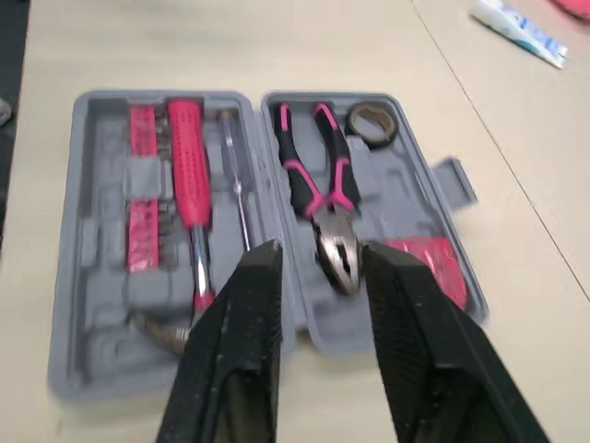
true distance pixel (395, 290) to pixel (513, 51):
49 cm.
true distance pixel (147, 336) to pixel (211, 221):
8 cm.
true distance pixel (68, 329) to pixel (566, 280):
35 cm.
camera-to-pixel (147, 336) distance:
20 cm.
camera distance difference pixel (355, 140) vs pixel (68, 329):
11 cm.
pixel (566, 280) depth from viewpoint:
29 cm.
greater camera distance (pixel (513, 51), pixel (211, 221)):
Pixel (513, 51).
